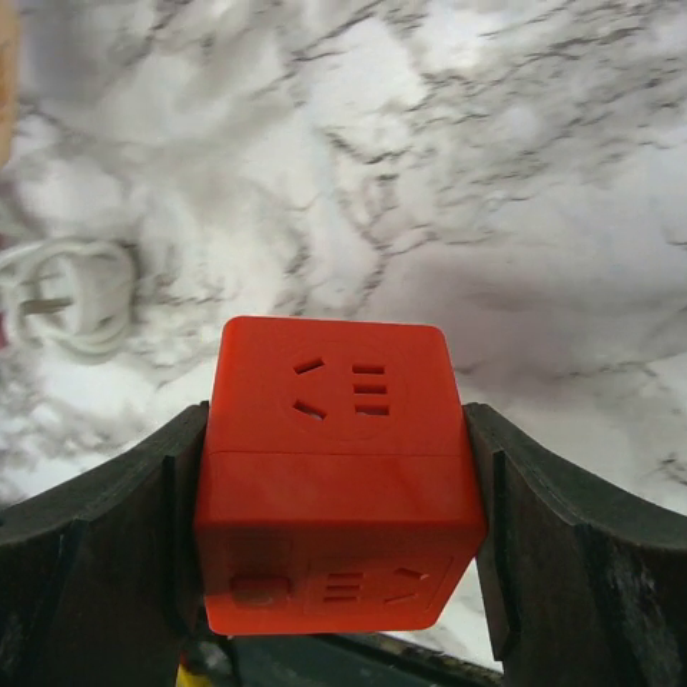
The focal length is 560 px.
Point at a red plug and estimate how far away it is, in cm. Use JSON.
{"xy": [339, 515], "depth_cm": 10.6}
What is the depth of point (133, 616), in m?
0.090
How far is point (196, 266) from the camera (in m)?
0.255
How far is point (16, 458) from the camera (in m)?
0.481
